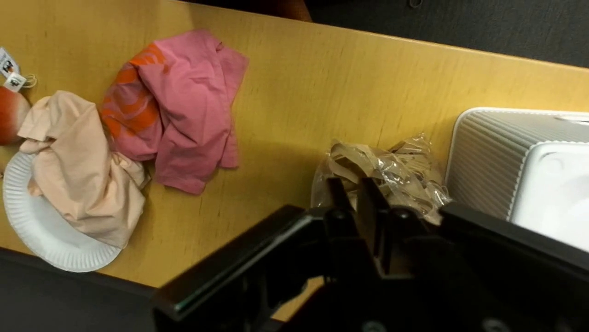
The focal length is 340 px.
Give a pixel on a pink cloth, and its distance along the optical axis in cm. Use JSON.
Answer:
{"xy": [193, 106], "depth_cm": 43.7}

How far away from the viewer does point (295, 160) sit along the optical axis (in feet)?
1.58

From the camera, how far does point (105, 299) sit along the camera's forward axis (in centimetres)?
59.6

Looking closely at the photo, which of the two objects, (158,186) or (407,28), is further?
(407,28)

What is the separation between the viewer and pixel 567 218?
11.61 inches

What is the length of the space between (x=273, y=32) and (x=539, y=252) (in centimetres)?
40.8

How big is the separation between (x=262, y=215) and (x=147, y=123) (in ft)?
0.68

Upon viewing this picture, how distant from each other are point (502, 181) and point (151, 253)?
0.51m

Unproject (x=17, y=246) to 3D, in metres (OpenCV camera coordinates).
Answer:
(-0.488, 0.141, 0.598)

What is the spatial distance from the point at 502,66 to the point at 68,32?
1.922 feet

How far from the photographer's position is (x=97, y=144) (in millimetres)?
455

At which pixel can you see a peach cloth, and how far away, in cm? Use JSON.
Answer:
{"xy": [80, 166], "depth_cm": 44.8}

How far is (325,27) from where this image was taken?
1.413ft

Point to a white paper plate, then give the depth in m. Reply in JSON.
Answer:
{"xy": [60, 245], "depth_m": 0.574}

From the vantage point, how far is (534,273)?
9.9 cm

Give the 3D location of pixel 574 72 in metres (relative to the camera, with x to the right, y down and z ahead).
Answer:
(0.336, -0.112, 0.405)

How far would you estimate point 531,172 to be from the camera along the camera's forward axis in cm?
28.5

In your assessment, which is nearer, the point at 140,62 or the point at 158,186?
the point at 140,62

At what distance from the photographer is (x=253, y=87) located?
18.26 inches

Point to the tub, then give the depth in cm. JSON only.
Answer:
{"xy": [492, 157], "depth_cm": 33.8}

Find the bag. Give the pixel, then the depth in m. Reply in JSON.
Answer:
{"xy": [391, 172], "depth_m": 0.308}

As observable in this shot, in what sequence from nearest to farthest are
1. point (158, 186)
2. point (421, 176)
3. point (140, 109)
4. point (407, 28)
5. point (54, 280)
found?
point (421, 176)
point (140, 109)
point (158, 186)
point (54, 280)
point (407, 28)
